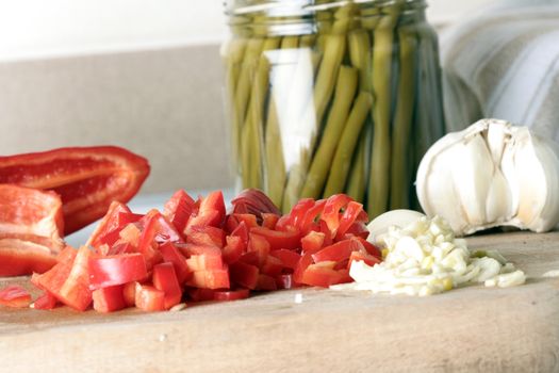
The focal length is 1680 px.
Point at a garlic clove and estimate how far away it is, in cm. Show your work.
Position in the image: (391, 222)
Opposite edges: (368, 232), (420, 212)
Size in pixels = √((420 - 368)² + (232 - 212)²) = 56 px
Actual size ≈ 2.1 cm
Depth = focal length × actual size / size in pixels = 1680 × 2.1 / 56 = 63.0 cm
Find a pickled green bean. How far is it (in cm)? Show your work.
Position in the image: (403, 123)
Opposite edges: (398, 208), (407, 29)
Size in pixels = √((407 - 398)² + (208 - 29)²) = 179 px
Actual size ≈ 7.5 cm
Depth = focal length × actual size / size in pixels = 1680 × 7.5 / 179 = 70.4 cm
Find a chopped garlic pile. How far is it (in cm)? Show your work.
Position in the image: (429, 263)
Opposite edges: (352, 263), (523, 272)
Size in pixels = √((523 - 352)² + (272 - 263)²) = 171 px
Actual size ≈ 5.8 cm
Depth = focal length × actual size / size in pixels = 1680 × 5.8 / 171 = 57.0 cm
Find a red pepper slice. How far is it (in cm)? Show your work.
Position in the image: (68, 280)
Opposite edges: (43, 289), (87, 272)
Size in pixels = √((87 - 43)² + (289 - 272)²) = 47 px
Actual size ≈ 1.6 cm
Depth = focal length × actual size / size in pixels = 1680 × 1.6 / 47 = 57.2 cm
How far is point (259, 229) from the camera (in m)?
0.602
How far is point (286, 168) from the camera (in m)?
0.702
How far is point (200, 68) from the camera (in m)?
0.923
